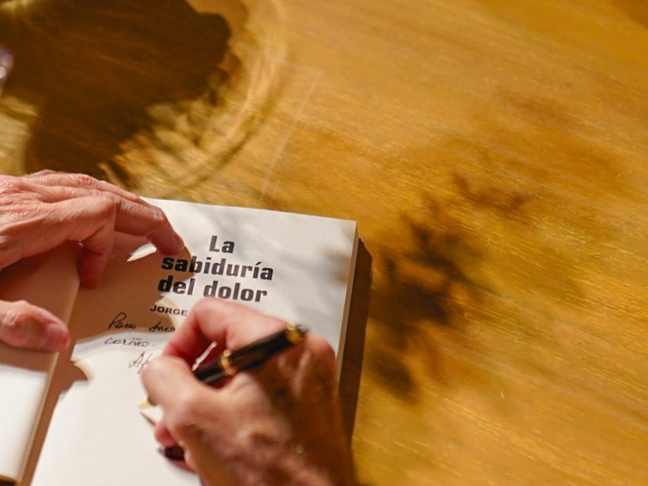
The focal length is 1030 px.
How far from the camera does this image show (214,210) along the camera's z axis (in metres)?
1.07

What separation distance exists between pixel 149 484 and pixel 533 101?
0.65 meters

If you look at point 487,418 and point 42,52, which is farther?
point 42,52

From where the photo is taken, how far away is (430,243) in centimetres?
108

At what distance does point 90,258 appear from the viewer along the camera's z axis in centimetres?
101

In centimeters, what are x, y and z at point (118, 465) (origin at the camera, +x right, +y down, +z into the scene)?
(-17, 19, 87)

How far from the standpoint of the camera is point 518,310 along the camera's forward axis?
1029 millimetres

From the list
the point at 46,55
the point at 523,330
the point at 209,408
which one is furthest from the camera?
the point at 46,55

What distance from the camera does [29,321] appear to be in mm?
918

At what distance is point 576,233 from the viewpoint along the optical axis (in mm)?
1100

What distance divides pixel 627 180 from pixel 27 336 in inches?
26.0

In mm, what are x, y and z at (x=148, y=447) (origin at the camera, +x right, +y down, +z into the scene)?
(-152, 177, 887)

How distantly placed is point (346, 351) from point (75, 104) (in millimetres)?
459

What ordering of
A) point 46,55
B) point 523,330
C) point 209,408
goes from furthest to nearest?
point 46,55 → point 523,330 → point 209,408

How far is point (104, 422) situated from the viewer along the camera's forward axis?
0.90 metres

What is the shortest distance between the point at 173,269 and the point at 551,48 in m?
0.57

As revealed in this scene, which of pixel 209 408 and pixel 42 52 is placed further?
pixel 42 52

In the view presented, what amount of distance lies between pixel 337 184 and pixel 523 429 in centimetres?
34

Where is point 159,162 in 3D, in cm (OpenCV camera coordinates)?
(-18, -9, 114)

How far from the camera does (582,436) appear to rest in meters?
0.94

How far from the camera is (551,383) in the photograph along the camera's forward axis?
0.98 metres

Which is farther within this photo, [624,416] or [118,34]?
[118,34]

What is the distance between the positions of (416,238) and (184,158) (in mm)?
273
